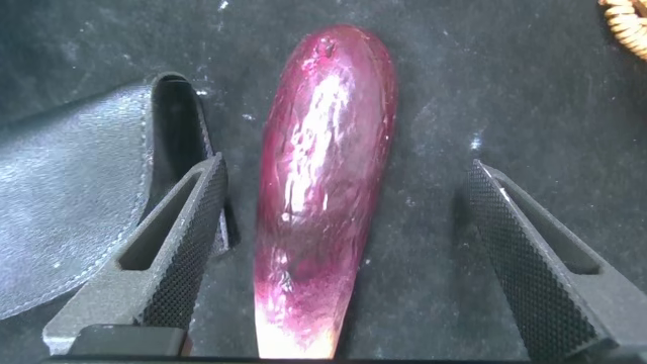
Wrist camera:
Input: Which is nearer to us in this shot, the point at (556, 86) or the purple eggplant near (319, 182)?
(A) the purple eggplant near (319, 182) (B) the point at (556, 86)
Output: (A) the purple eggplant near (319, 182)
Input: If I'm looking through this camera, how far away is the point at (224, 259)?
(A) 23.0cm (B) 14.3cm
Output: (B) 14.3cm
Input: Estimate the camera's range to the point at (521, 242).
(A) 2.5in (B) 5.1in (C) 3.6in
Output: (C) 3.6in
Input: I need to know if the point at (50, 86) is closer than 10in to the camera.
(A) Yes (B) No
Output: (A) Yes
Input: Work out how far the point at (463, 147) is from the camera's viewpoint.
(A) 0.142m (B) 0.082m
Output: (A) 0.142m
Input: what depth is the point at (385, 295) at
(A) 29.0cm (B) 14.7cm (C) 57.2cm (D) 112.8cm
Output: (B) 14.7cm
